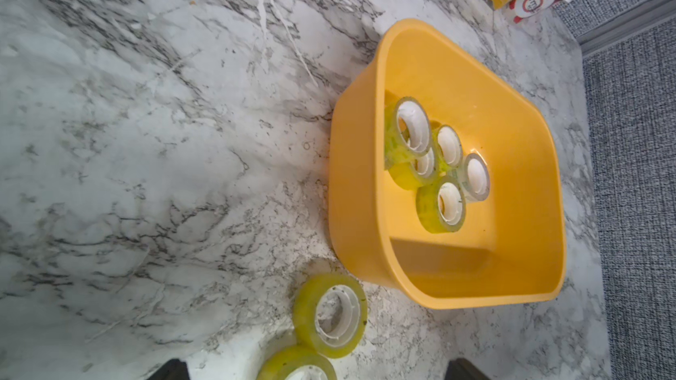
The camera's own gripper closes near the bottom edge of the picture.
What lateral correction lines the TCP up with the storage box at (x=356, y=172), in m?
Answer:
right by 0.025
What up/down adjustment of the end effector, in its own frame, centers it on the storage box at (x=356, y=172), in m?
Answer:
up by 0.042
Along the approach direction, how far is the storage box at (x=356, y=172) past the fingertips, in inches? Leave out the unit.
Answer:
3.1
